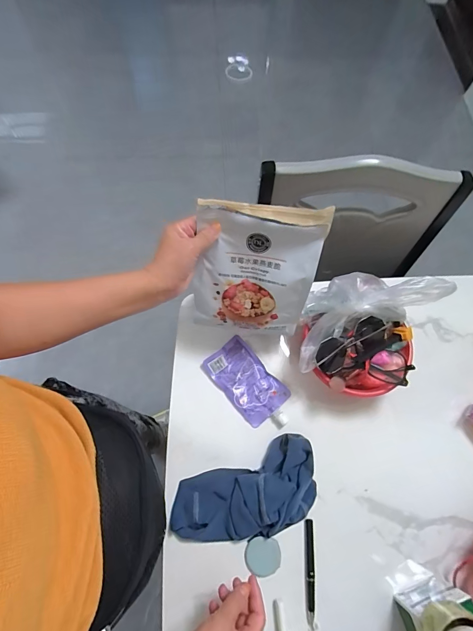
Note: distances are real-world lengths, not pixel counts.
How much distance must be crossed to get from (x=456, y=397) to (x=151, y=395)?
1.114 metres

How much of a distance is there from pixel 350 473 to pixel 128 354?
3.377ft

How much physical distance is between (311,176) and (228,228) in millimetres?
242

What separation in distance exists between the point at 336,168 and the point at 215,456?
53.1cm

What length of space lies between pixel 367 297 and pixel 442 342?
0.823 ft

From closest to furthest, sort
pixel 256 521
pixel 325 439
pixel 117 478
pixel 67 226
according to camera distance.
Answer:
pixel 117 478
pixel 256 521
pixel 325 439
pixel 67 226

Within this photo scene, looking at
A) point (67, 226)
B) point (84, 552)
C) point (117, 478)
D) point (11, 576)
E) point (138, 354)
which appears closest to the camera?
point (11, 576)

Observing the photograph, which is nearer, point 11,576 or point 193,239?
point 11,576

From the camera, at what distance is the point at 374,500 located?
53.2 centimetres

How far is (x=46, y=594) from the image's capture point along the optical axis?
237mm

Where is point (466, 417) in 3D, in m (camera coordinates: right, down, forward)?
(0.393, 0.174, 0.566)

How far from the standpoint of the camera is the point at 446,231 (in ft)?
7.044

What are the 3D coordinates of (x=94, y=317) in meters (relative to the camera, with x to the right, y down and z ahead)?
(-0.167, 0.002, 0.389)

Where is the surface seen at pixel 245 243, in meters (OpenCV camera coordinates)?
(0.012, -0.098, 0.450)

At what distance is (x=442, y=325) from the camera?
2.129 ft

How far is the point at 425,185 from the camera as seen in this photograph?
1.978 ft

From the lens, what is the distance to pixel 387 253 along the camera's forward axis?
2.462ft

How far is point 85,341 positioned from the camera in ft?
4.211

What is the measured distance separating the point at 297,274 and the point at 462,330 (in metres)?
0.411

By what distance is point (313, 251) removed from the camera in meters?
0.437

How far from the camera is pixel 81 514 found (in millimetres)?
298

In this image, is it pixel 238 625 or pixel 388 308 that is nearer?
pixel 238 625

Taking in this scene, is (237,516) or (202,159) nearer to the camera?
(237,516)
